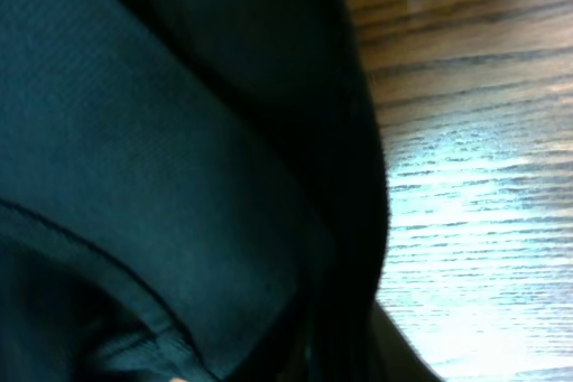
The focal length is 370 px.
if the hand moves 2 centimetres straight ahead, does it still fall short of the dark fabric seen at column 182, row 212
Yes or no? Yes
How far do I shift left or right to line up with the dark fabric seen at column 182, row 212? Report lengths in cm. Left by 5.7 centimetres
